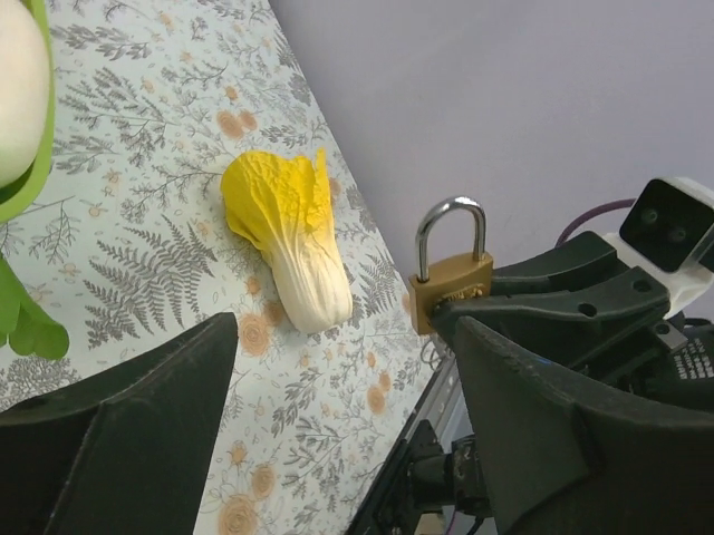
1. Compute the depth of the point at (659, 339) in camera coordinates.
1) 4.7 cm
2) 12.8 cm
3) 21.0 cm
4) 7.8 cm
3)
2. Please tell me the depth of the point at (434, 192) as seen from the camera.
1) 549.3 cm
2) 73.8 cm
3) 144.1 cm
4) 281.4 cm
2)
3. whats closer to the camera the point at (175, 404) or the point at (300, 470)
1) the point at (175, 404)
2) the point at (300, 470)
1)
4. Estimate the camera's range to the point at (28, 66).
1) 49.6 cm
2) 100.9 cm
3) 24.3 cm
4) 205.4 cm
3)
5. Range to the point at (98, 107)?
1) 40.0 cm
2) 62.3 cm
1)
6. Say the depth of the point at (666, 138).
1) 58.0 cm
2) 37.9 cm
3) 135.8 cm
4) 88.8 cm
1)
